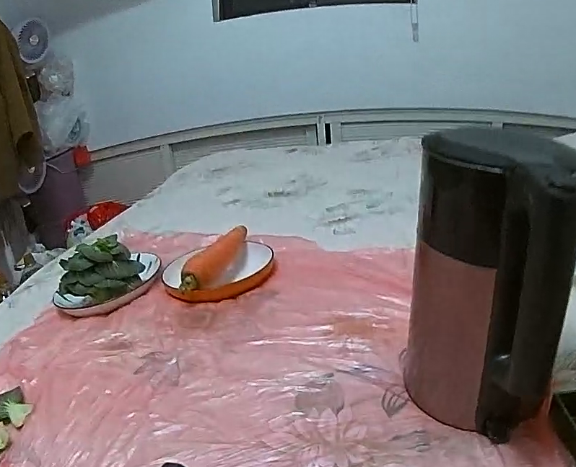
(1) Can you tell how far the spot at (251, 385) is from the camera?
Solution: approx. 16 in
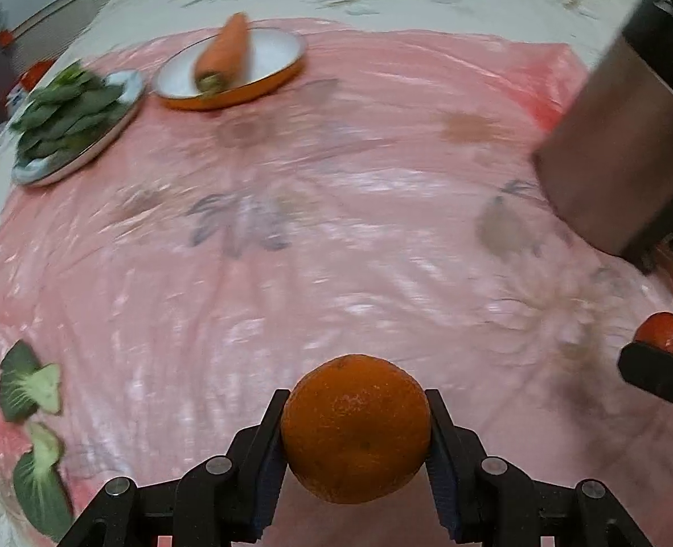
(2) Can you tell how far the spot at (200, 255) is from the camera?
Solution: approx. 9 in
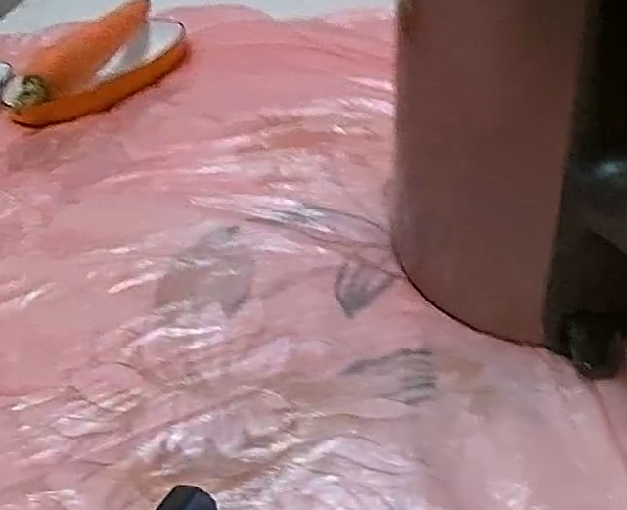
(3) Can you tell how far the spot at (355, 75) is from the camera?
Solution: approx. 15 in
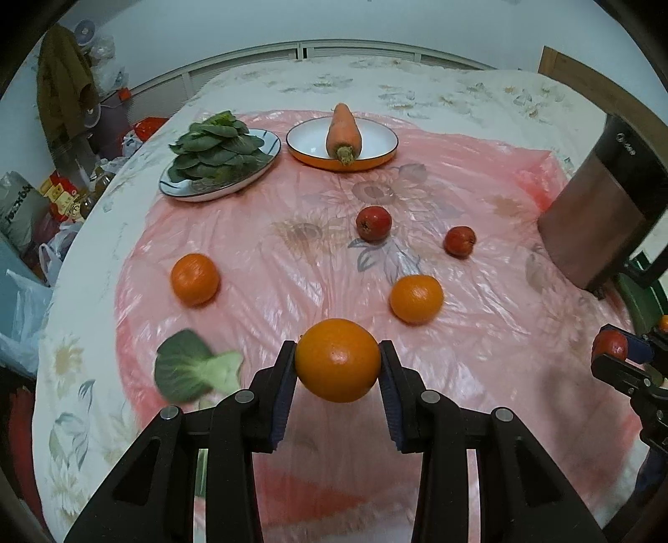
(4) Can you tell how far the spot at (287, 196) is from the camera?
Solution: approx. 11 in
